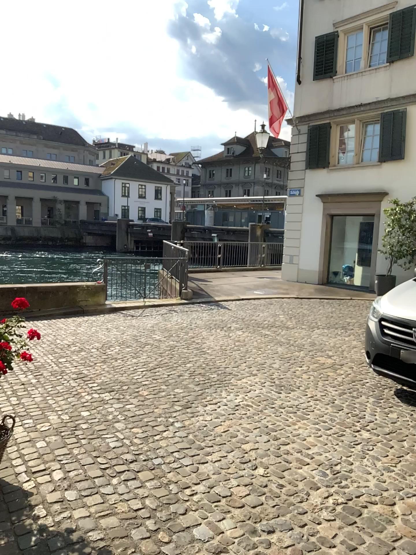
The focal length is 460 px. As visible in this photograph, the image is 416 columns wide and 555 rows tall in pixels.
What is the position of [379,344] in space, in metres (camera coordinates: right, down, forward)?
(1.68, 0.68, 4.57)

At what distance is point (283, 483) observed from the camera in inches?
109

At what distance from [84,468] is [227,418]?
4.11ft

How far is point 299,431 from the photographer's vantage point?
3.51m

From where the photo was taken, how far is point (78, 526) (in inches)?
92.3

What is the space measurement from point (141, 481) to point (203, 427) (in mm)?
894

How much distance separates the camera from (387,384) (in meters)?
4.66

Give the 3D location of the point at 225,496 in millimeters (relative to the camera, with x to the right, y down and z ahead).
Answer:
(93, 1246, 2617)

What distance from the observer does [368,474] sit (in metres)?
2.90

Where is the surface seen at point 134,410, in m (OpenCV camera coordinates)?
(-0.64, 1.15, 3.96)

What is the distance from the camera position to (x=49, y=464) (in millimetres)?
2975

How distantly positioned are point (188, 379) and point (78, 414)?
49.4 inches

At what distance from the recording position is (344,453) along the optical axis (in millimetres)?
3174

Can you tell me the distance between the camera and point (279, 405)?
404cm

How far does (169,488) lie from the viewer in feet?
8.85
